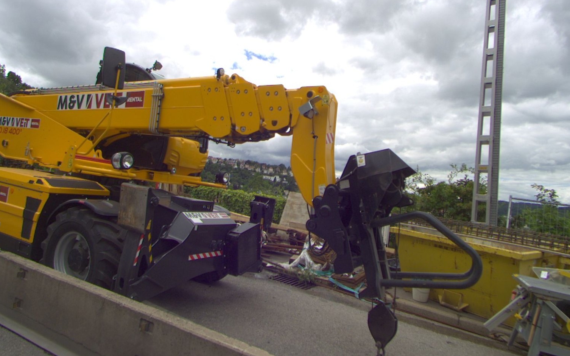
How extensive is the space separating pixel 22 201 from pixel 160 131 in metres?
1.71

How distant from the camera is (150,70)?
5373 mm

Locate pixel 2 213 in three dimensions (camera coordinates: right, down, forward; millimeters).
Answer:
(-3332, 398, 4271)

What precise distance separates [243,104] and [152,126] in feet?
4.31

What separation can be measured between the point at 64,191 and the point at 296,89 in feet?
9.02

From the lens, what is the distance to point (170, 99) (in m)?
4.51

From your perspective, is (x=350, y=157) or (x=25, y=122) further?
(x=25, y=122)

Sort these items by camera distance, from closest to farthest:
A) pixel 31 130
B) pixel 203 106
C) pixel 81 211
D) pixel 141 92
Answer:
pixel 81 211 → pixel 203 106 → pixel 141 92 → pixel 31 130

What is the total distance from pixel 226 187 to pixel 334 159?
2135 millimetres

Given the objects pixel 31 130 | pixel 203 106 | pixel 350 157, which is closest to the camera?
pixel 350 157

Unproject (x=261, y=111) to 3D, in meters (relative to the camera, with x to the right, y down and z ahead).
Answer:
(-0.25, -0.69, 4.03)

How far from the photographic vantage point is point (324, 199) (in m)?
3.21

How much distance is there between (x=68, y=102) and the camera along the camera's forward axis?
5.35 metres

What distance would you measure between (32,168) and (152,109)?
7.62ft

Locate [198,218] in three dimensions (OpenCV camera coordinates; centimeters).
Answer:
(-95, 44, 411)

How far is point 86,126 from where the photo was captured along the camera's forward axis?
5.15 meters

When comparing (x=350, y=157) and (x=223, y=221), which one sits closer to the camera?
(x=350, y=157)

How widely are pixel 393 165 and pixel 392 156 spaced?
0.37 ft

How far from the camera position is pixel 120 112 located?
15.6 ft

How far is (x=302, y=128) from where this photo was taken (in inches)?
150

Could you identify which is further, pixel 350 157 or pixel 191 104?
pixel 191 104

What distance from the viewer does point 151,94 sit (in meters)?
4.68

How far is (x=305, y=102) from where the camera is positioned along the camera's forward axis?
12.6ft
